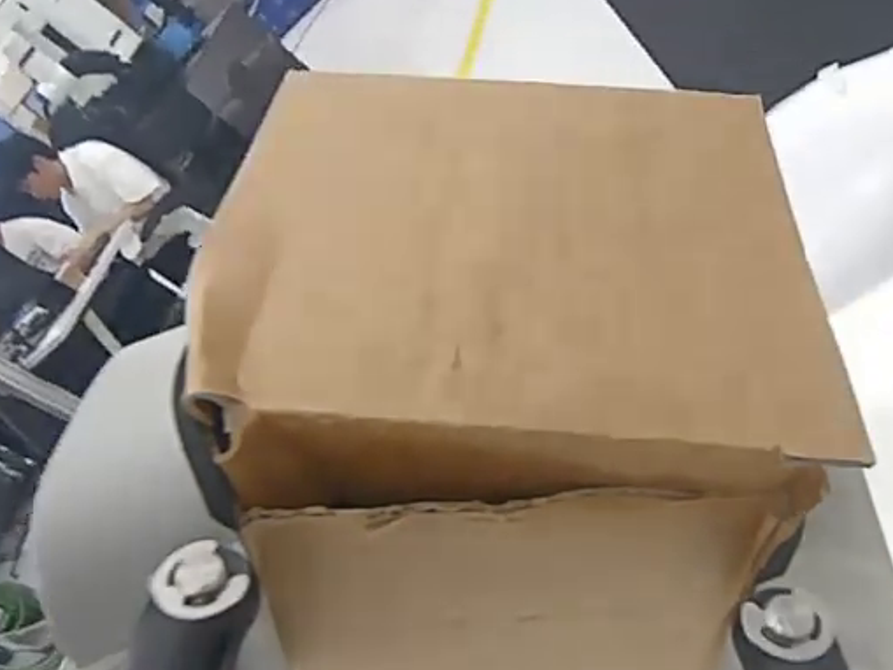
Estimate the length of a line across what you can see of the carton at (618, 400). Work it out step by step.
Physical span ≈ 8.0 cm
Edges: (183, 392), (858, 405)
Span in the image = sqrt((858 - 183)^2 + (405 - 392)^2) = 675 px
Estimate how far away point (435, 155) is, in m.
0.133
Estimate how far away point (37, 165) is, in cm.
316.2
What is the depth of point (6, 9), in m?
4.145
